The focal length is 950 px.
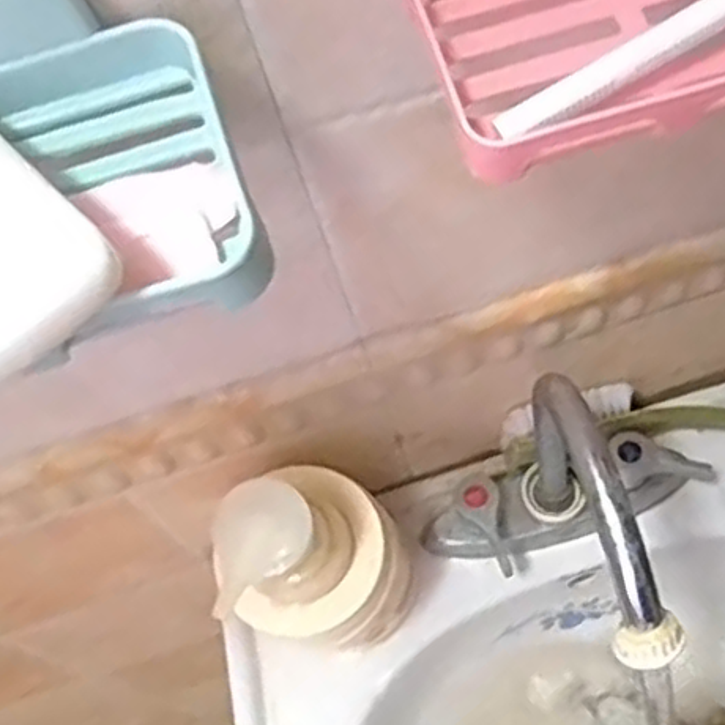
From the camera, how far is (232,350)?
46.0cm

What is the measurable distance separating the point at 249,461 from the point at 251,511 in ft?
0.322

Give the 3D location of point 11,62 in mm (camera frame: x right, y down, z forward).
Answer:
(-94, -81, 290)

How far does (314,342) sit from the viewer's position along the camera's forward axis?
0.467 meters

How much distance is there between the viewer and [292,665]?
0.600m

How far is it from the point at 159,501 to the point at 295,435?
0.287ft

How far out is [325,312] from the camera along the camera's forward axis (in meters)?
0.452

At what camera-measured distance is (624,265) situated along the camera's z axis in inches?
19.02

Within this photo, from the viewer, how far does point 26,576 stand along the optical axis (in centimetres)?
58.7

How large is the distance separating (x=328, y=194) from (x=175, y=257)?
0.132m

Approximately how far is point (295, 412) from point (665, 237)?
21.3cm

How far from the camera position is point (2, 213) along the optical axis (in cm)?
25.0

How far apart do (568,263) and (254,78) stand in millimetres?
208

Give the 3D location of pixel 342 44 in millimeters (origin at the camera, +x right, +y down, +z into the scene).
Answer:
(-5, -102, 327)

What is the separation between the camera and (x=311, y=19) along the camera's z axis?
0.317m

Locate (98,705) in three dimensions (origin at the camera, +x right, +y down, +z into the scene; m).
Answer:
(-0.225, 0.300, 0.846)

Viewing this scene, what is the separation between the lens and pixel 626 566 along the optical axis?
1.263 feet
